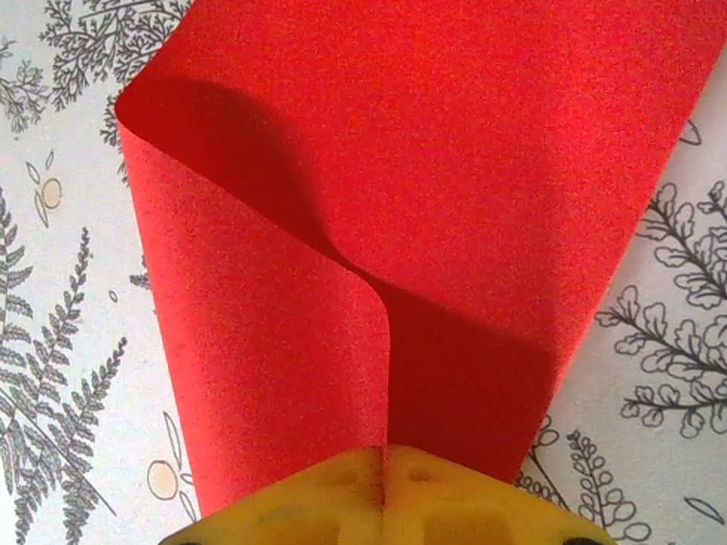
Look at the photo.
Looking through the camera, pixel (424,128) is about 9.3 centimetres away.
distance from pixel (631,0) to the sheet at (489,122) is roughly 2.5 centimetres
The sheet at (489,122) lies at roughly 8.7 centimetres from the camera.
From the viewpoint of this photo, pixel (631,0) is 7.8 centimetres away.
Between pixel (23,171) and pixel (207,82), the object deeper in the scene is pixel (23,171).
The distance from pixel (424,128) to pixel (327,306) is 3.4 centimetres.
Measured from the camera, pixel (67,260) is 13.7 centimetres away.
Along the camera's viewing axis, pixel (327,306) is 10.0 centimetres out.
